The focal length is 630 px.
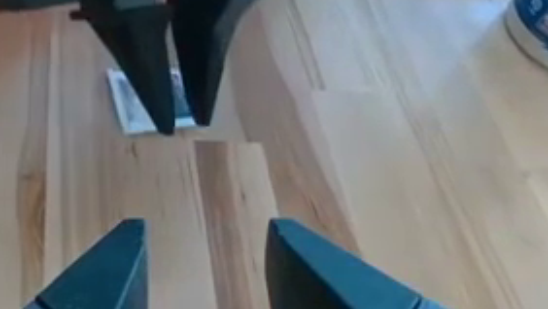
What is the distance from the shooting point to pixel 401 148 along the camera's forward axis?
43.5 centimetres

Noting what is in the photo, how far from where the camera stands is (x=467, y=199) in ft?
1.390

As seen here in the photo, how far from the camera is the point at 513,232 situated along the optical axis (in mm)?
419

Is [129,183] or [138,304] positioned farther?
[129,183]

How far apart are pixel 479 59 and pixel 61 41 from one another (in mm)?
319

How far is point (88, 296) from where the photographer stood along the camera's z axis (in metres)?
0.073

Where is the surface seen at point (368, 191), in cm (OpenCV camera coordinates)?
(5.5, 2.2, 40.3)

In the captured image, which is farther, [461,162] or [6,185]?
[461,162]

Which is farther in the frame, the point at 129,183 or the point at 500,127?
the point at 500,127

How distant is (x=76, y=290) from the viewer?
75mm

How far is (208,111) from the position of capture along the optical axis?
1.133ft

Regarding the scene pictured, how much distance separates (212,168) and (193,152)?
0.051 ft

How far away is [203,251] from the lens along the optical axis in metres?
0.341

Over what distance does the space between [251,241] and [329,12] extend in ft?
0.741

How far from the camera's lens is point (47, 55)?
0.393 metres

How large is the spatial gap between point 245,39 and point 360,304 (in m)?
0.394

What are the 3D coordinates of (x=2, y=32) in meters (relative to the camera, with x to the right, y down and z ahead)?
(-0.180, -0.082, 0.393)

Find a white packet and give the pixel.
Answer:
[133, 107]
